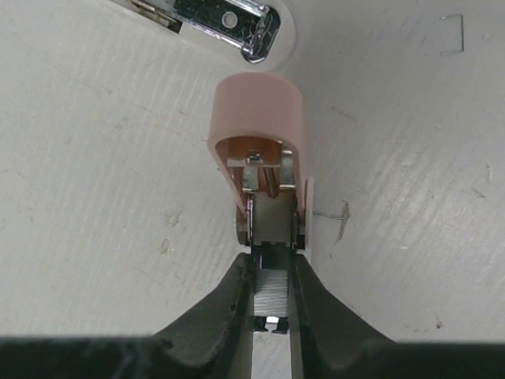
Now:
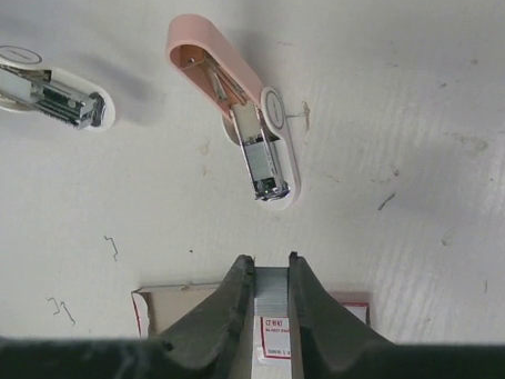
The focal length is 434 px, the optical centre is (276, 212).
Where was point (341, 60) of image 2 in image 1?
[414, 165]
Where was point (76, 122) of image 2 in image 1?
moved
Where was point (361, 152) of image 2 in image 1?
[403, 289]
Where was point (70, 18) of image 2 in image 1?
out of view
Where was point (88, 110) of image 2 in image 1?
moved
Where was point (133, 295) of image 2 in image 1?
out of view
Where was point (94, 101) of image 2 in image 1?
moved
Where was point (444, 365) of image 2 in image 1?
on the gripper
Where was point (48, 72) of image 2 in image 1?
moved
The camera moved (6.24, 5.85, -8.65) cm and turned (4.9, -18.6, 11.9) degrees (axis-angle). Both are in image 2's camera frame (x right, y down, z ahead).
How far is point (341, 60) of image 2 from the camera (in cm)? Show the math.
In image 1: (414, 165)
Lens distortion: small
With the camera's turn undone = (414, 165) rotated by (-4.9, 18.6, -11.9) degrees = (579, 149)
Parallax in x = 579 - 341 = 238 px
Pixels from centre = 579 - 276 = 303 px
Depth = (focal length * move right - pixels from centre * move ahead) / parallax = (434 * 6.24 - 303 * (-8.65)) / 238 = (2708.16 - (-2620.95)) / 238 = 5329.11 / 238 = 22.4 cm
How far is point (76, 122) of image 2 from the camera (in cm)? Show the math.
In image 1: it moved, so can't triangulate
Estimated depth: about 22.1 cm
